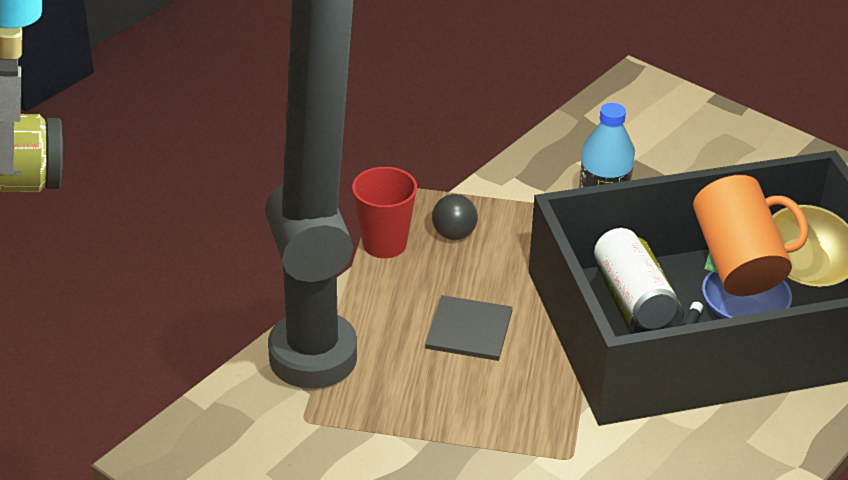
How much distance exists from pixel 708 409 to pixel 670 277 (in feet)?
0.707

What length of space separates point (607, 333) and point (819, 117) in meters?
1.725

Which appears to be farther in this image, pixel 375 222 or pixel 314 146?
pixel 375 222

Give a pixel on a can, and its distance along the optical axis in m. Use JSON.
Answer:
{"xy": [636, 279], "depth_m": 1.784}

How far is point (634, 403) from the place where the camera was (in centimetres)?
177.7

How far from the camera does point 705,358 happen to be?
5.772 feet

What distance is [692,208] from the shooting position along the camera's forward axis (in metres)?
1.961

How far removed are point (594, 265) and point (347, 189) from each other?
1181mm

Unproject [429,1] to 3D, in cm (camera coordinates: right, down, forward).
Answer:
(1.2, -52.5, 361.3)

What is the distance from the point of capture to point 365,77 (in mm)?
3385

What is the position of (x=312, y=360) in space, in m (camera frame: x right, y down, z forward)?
(-0.123, 0.133, 1.807)

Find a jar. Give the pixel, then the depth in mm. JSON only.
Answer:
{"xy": [35, 155], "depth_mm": 1533}

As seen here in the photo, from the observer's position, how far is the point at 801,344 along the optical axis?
178.4cm

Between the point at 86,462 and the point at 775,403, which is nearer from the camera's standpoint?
the point at 775,403

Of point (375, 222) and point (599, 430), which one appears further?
point (375, 222)

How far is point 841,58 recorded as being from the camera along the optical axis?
3.467m

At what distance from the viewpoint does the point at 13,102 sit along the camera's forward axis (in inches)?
57.64

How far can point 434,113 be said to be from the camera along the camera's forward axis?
10.803 ft

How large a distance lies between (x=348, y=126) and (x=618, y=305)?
1452 millimetres
